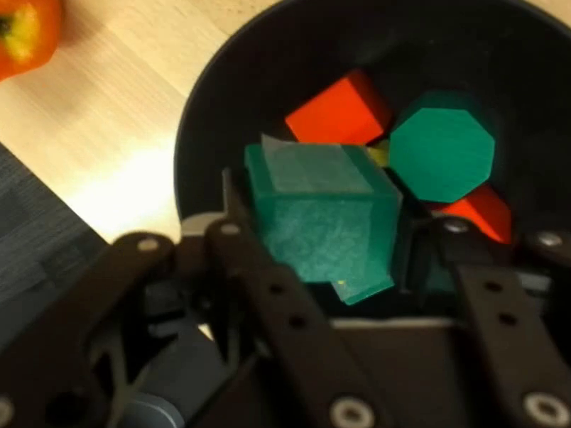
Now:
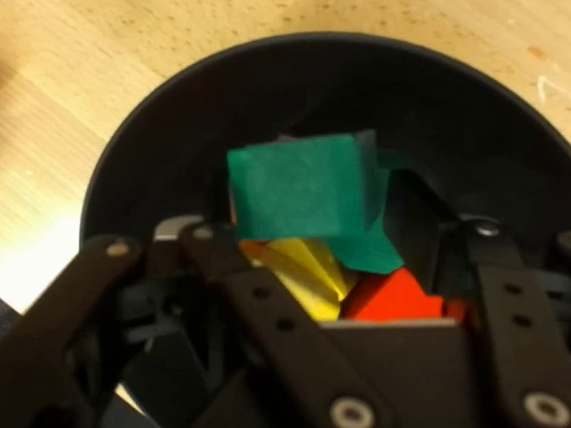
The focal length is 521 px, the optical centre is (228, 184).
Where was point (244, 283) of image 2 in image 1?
on the gripper
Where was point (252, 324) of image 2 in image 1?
on the gripper
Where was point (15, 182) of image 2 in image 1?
[99, 121]
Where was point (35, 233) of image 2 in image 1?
[113, 166]
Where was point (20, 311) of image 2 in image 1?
[99, 230]
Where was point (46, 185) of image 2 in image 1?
[124, 125]
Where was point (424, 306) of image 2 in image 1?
hidden
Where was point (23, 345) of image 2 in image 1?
on the gripper
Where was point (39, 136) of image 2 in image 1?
[120, 82]
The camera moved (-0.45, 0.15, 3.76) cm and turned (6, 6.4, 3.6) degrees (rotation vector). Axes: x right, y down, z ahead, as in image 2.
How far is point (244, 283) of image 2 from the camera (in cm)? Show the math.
Same point in image 1: it moves with the camera, so can't triangulate
Depth by eye ~ 9.6 cm
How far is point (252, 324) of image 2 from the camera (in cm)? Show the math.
Same point in image 1: it moves with the camera, so can't triangulate
Depth by eye ~ 8.5 cm
